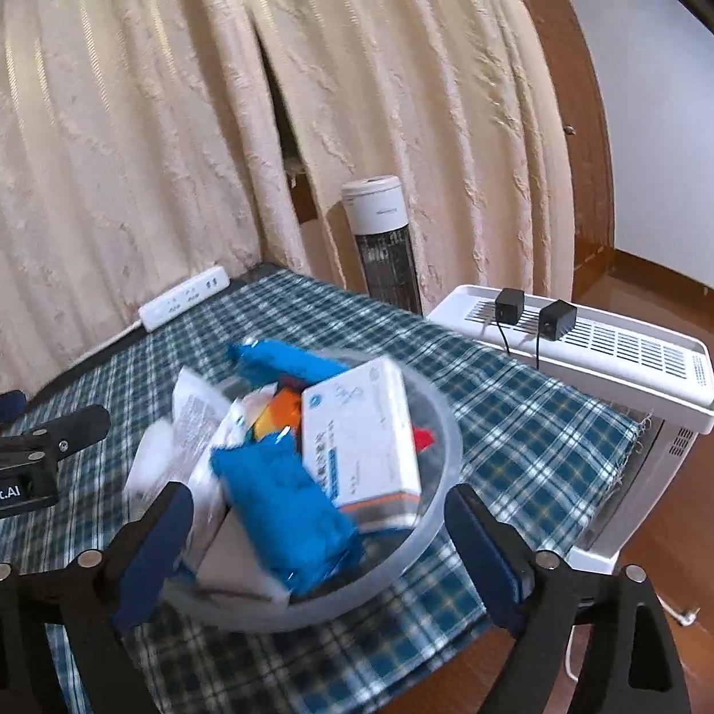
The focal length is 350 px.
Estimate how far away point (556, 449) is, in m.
0.187
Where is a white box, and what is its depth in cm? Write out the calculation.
Pixel: (359, 434)
Endpoints: (301, 453), (415, 440)
Size in pixels = sqrt((415 - 301)^2 + (453 - 440)^2) = 115 px
Physical size: about 6.7 cm
Distance from the camera = focal length * physical size / size in pixels = 350 * 6.7 / 115 = 20.4 cm
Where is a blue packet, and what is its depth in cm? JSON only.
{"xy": [281, 504], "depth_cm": 16.3}
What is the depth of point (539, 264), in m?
0.962
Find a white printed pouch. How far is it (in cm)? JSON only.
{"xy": [196, 417], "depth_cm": 21.7}
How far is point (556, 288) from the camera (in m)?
1.015
